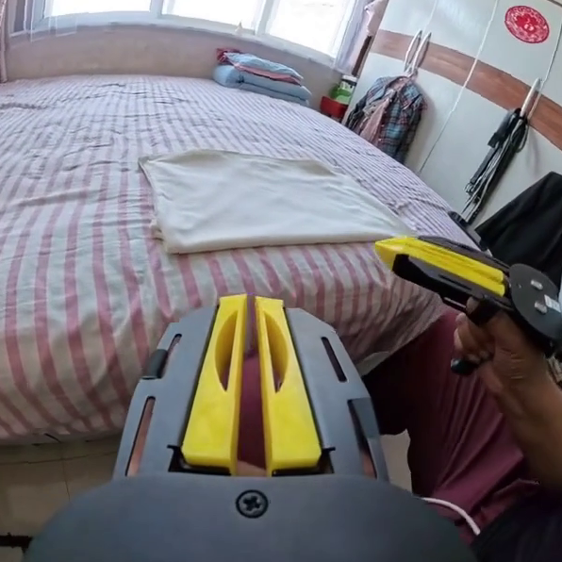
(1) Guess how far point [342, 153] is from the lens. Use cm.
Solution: 166.4 centimeters
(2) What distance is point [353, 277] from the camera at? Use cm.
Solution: 70.2 centimeters
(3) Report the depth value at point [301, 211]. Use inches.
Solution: 32.7 inches
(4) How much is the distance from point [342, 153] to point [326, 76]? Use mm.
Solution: 3072 millimeters
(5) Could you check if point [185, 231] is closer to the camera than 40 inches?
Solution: yes
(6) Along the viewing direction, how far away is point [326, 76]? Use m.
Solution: 3.545 meters
